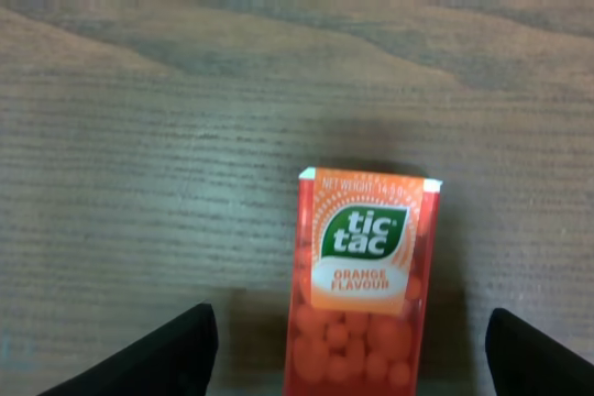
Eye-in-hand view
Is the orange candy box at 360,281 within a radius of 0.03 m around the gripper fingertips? Yes.
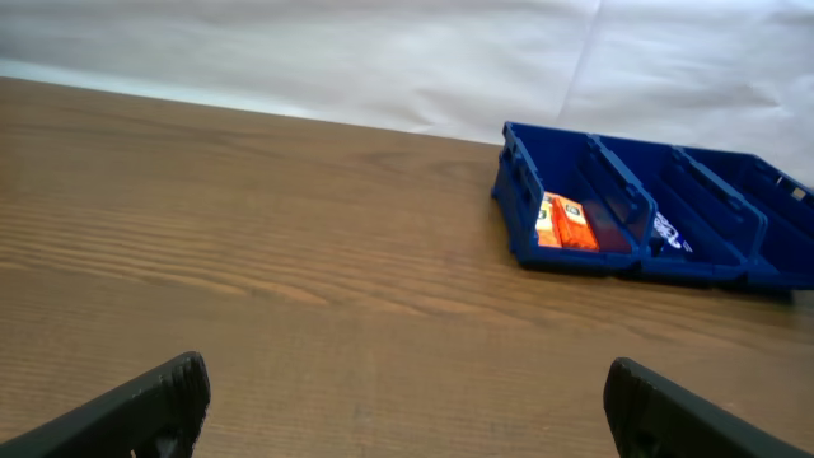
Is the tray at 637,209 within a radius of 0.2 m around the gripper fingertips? No.
